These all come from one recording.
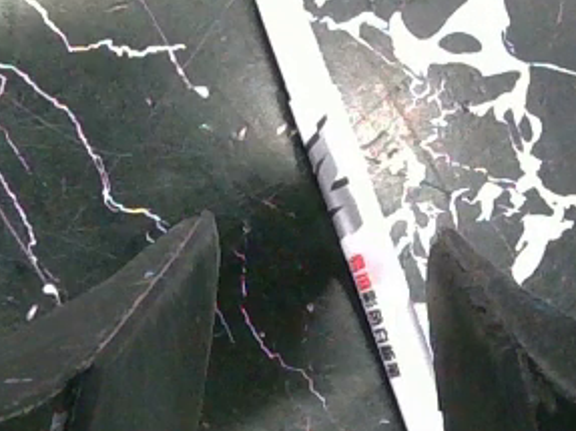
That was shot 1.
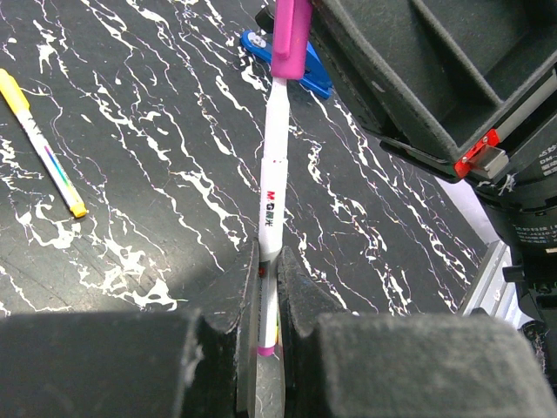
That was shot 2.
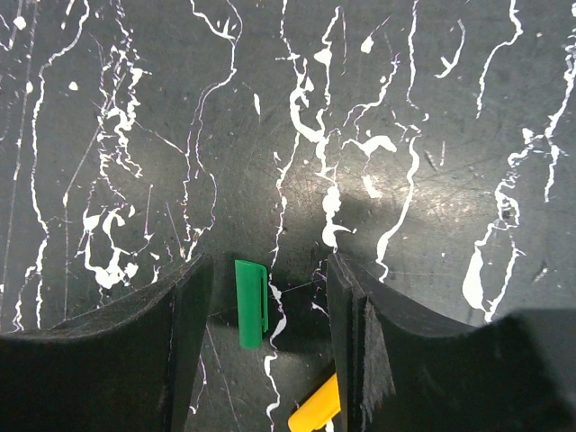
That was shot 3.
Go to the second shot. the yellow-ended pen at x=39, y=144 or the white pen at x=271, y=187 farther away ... The yellow-ended pen
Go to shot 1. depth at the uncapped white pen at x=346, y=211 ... 157 mm
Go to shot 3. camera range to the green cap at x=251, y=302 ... 166 mm
